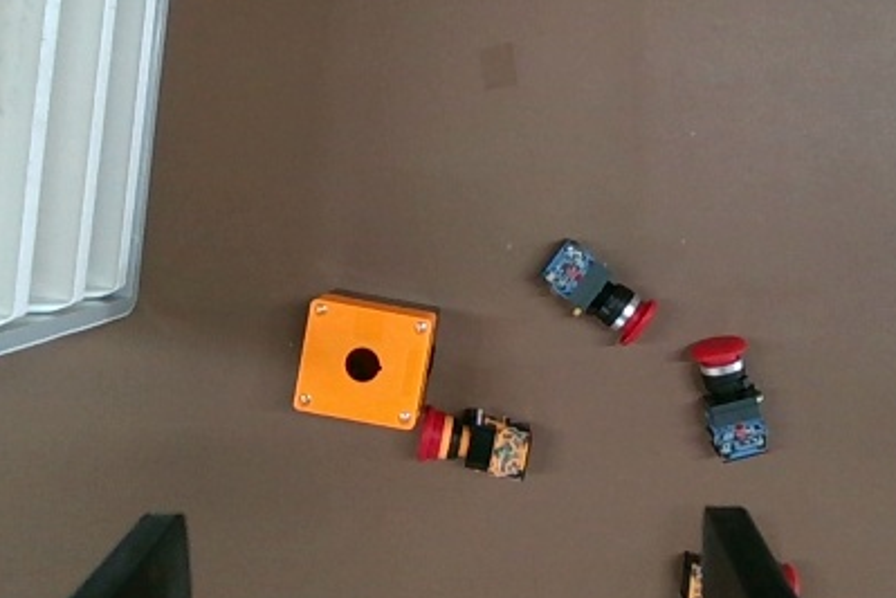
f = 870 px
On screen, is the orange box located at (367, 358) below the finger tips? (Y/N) N.
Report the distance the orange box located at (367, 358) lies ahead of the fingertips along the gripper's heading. Around 383 millimeters forward.
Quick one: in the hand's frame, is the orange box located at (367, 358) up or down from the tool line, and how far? It's 72 millimeters down.
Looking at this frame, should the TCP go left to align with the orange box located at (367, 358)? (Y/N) Y
